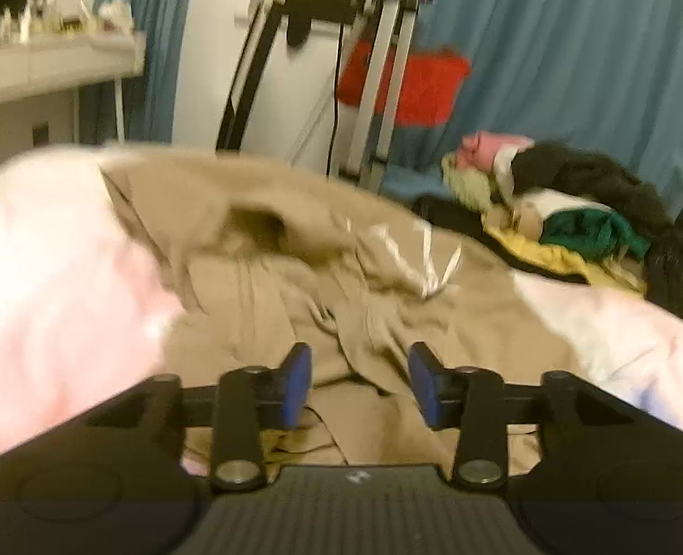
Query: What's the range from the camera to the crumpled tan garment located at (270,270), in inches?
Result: 10.7 inches
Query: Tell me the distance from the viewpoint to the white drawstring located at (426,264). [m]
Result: 0.324 metres
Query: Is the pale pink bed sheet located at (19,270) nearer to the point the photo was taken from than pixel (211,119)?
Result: yes
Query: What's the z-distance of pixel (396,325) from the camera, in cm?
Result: 26.2 centimetres
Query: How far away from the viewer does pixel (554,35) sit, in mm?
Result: 1011 millimetres
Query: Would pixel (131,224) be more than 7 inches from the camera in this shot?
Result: yes
